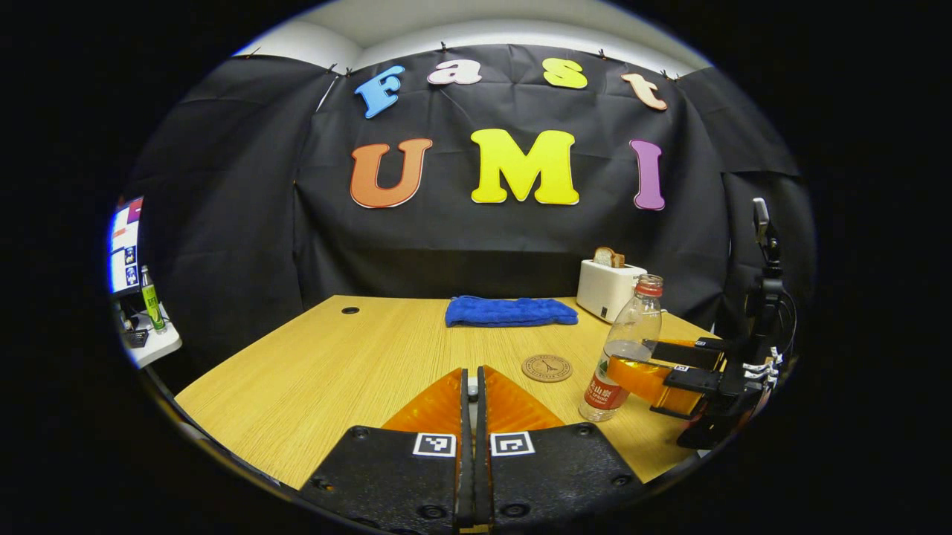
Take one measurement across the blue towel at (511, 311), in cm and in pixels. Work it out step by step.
Real span ≈ 33.0 cm
Opposite edges: (446, 311), (575, 311)
Span in pixels = 575 - 446 = 129 px
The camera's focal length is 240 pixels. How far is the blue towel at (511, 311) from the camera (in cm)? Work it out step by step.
Distance from the camera = focal length × real span / span in pixels = 240 × 33.0 / 129 = 61.4 cm
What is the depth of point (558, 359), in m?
0.374
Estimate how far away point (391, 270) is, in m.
0.750
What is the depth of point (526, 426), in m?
0.078
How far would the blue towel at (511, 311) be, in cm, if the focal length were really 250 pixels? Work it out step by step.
Distance from the camera = focal length × real span / span in pixels = 250 × 33.0 / 129 = 64.0 cm
